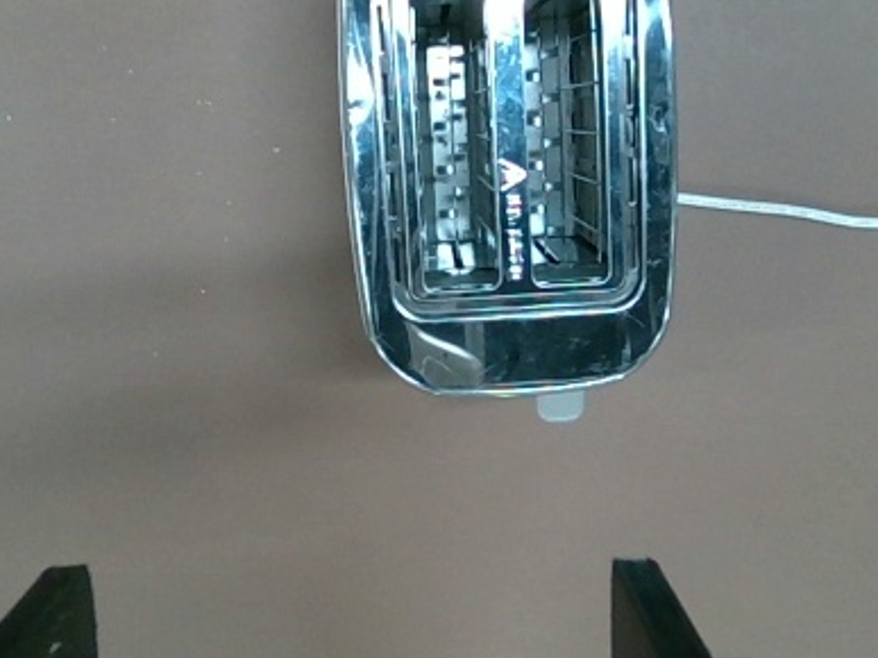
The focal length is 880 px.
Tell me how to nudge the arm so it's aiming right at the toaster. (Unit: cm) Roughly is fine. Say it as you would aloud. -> right six centimetres; up nine centimetres
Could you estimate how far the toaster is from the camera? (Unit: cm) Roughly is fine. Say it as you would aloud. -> forty-one centimetres
